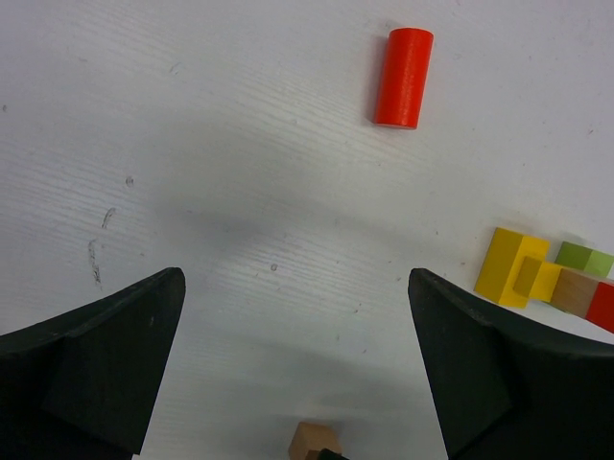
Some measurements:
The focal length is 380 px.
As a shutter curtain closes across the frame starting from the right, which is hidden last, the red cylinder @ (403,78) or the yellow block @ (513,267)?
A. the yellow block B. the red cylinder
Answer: B.
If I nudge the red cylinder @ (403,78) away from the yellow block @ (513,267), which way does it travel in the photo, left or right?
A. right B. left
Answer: B.
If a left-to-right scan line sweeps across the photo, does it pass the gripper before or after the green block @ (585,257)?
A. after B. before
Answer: B.
